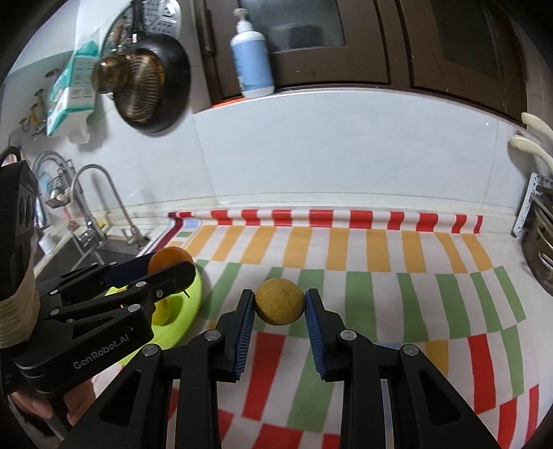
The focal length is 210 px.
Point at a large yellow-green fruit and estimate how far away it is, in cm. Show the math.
Pixel: (279, 299)
Opposite edges: (279, 278), (279, 325)
Apparent size = 325 - 278 = 47 px
Actual size ≈ 2.6 cm
Depth = focal length · actual size / apparent size = 210 · 2.6 / 47 = 11.6 cm
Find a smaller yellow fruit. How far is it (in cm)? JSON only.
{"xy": [162, 314], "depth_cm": 24.5}
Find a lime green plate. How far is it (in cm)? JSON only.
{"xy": [185, 307], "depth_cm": 27.3}
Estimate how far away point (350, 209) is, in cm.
36.6
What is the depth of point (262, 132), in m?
0.338
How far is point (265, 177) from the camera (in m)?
0.393
